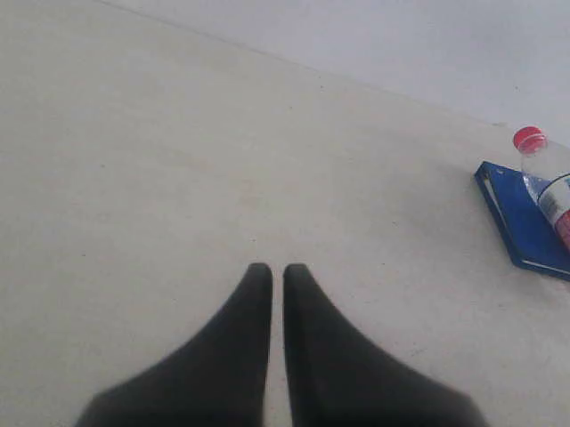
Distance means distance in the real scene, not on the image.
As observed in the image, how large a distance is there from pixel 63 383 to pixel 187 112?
283 millimetres

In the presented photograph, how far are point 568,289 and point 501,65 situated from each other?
331 millimetres

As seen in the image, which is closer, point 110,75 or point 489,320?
point 489,320

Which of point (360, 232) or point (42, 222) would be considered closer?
point (42, 222)

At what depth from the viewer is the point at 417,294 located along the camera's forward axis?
348mm

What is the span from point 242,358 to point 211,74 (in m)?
0.489

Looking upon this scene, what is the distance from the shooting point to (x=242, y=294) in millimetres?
95

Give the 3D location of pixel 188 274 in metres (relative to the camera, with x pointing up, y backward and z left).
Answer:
(-0.055, -0.296, 0.064)

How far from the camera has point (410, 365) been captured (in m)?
0.295

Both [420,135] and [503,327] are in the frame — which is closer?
[503,327]

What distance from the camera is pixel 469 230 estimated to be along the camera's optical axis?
437 millimetres

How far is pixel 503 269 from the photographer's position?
405 millimetres

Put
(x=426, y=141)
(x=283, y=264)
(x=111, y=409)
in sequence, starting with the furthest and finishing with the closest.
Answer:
(x=426, y=141), (x=283, y=264), (x=111, y=409)

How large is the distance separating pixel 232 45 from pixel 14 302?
449mm

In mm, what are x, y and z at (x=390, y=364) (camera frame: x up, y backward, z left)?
(-27, -70, -17)

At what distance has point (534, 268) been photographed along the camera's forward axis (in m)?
0.412

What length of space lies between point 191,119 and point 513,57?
0.449 m

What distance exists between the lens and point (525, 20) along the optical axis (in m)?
0.566

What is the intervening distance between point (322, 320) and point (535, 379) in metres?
0.312

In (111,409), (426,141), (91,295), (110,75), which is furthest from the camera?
(426,141)

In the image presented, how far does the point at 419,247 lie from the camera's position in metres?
0.392

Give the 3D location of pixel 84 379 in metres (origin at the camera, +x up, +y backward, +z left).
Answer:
(-0.096, -0.228, 0.103)

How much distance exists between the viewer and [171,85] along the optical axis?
0.475m
